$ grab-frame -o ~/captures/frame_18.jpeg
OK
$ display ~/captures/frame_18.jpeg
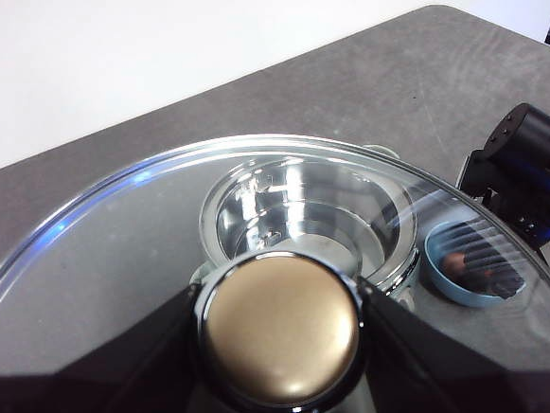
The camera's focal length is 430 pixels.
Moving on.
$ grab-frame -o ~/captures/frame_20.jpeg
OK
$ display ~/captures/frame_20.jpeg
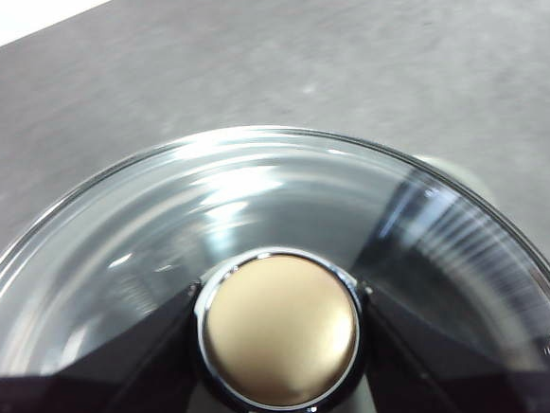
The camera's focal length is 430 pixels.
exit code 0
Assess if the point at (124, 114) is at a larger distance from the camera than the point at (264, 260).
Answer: Yes
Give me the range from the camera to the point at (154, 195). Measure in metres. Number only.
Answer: 0.184
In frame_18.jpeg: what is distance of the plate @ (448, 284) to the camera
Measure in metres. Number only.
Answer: 0.487
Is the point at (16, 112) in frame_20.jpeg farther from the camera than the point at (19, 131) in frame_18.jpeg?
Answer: No
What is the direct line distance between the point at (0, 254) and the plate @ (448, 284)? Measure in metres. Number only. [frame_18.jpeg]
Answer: 0.626
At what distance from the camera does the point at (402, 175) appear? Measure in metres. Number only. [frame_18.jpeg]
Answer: 0.201
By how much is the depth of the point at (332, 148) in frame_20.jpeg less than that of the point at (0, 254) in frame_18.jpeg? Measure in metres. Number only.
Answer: 0.449
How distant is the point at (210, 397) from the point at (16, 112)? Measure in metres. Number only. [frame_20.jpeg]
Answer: 0.457
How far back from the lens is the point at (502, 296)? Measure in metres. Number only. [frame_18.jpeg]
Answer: 0.490
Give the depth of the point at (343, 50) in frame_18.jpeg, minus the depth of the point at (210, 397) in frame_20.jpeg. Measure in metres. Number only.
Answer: 0.899
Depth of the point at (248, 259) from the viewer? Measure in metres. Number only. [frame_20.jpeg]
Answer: 0.112
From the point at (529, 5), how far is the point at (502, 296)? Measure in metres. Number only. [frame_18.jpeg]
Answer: 1.324
